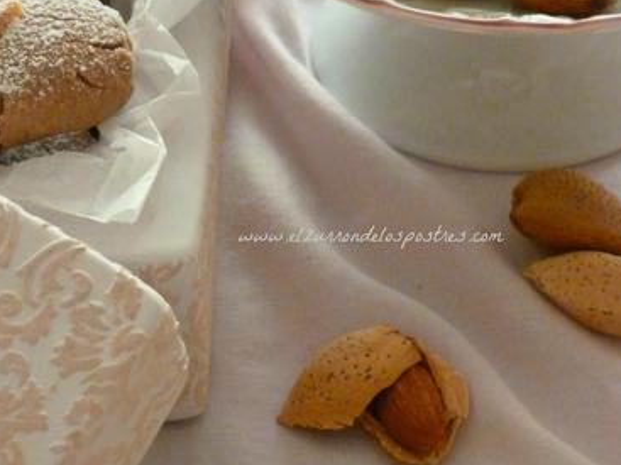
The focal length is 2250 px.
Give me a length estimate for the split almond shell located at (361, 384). Approximately 3.7 centimetres
